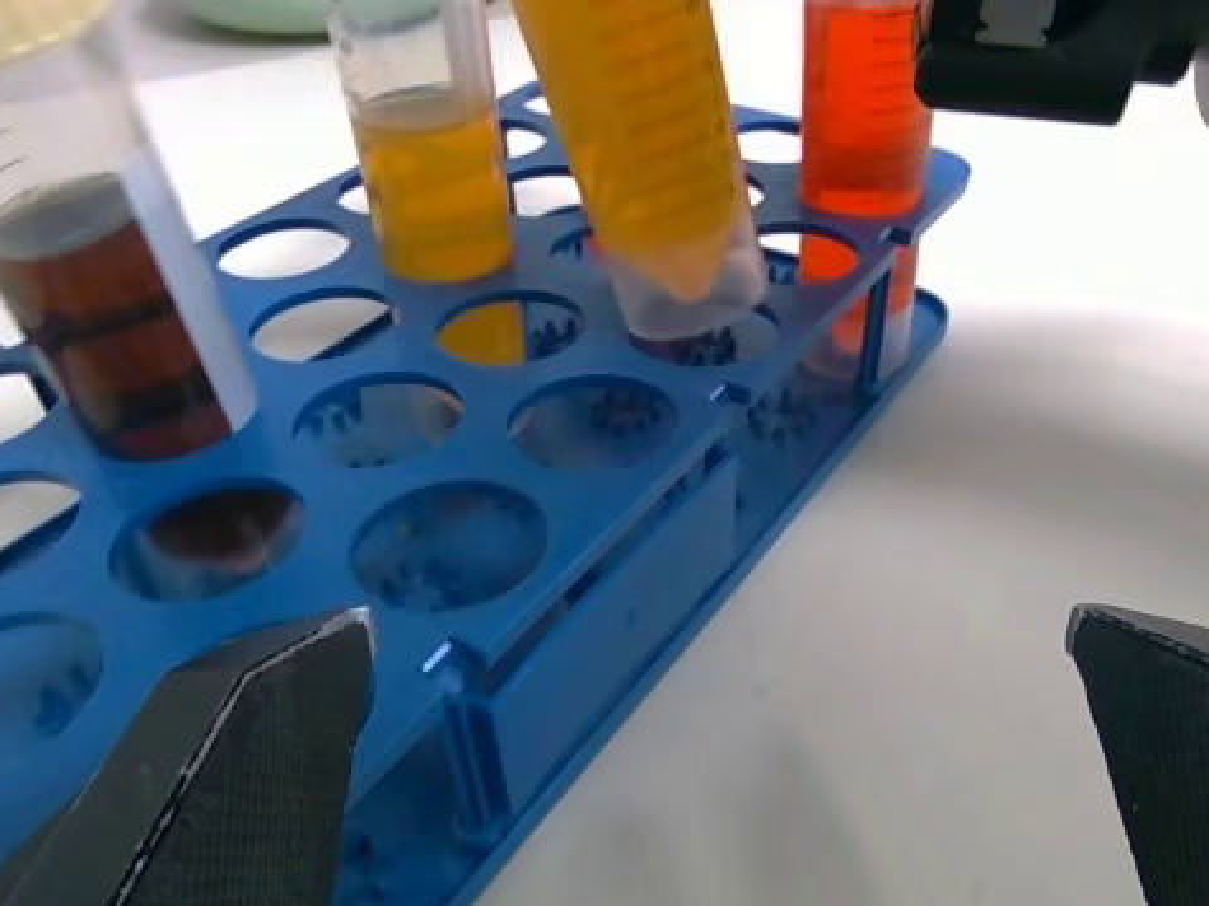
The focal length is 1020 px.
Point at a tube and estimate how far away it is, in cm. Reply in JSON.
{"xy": [614, 13], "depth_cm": 14.2}
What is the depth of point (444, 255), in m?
0.203
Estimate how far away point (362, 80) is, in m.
0.183
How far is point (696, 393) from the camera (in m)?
0.171
